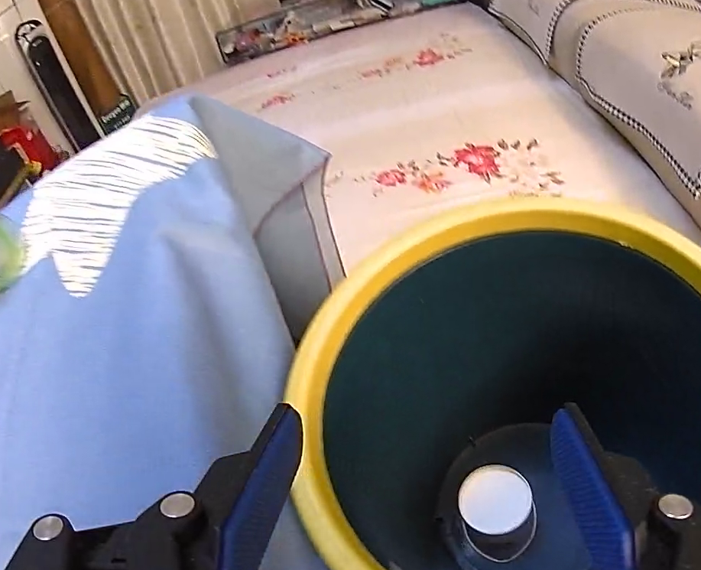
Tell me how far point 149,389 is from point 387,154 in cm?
109.5

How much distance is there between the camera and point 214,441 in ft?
0.559

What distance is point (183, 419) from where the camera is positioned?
0.569 feet

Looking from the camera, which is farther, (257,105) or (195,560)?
(257,105)

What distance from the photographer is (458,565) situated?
13.24 inches

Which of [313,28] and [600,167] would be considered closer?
[600,167]

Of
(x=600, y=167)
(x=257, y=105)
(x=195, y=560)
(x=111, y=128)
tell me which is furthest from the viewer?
(x=111, y=128)

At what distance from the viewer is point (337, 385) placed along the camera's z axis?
0.236 m

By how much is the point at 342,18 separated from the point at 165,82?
1145 millimetres

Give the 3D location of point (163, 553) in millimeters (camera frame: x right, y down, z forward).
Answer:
(-32, 42, 62)

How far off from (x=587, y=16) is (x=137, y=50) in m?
2.394

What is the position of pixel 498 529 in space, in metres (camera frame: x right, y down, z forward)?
(0.098, 0.173, 0.286)

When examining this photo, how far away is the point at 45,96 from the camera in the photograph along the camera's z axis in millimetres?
1871

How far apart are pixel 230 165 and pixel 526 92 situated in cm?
116.4

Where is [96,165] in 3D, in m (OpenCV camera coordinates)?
(-0.201, -0.092, 0.321)

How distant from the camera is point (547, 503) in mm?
352

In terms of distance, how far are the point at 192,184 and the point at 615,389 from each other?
1.041ft

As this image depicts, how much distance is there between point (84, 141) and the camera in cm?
213.5

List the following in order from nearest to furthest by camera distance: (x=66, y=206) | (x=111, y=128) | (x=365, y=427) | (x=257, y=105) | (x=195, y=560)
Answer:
1. (x=195, y=560)
2. (x=365, y=427)
3. (x=66, y=206)
4. (x=257, y=105)
5. (x=111, y=128)

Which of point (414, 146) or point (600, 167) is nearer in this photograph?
point (600, 167)

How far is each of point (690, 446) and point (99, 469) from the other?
0.292 m

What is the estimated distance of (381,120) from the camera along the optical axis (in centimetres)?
132.8

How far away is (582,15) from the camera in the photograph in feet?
3.246
